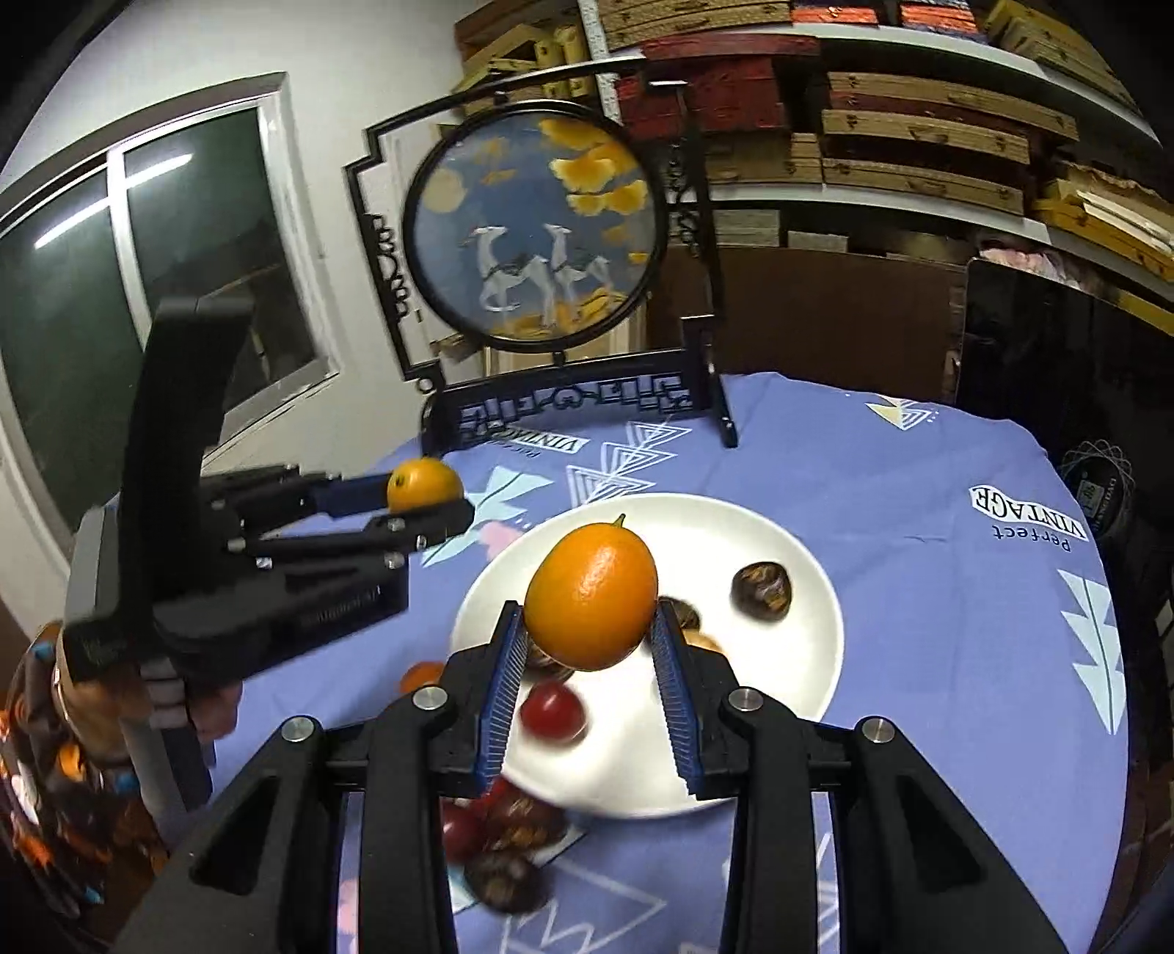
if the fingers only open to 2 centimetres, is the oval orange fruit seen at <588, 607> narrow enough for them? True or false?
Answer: False.
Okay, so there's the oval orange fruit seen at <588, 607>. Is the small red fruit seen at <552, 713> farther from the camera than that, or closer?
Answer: farther
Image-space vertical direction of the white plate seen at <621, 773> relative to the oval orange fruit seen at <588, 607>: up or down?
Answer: down
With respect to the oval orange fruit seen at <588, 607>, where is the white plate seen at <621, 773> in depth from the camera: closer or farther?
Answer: farther
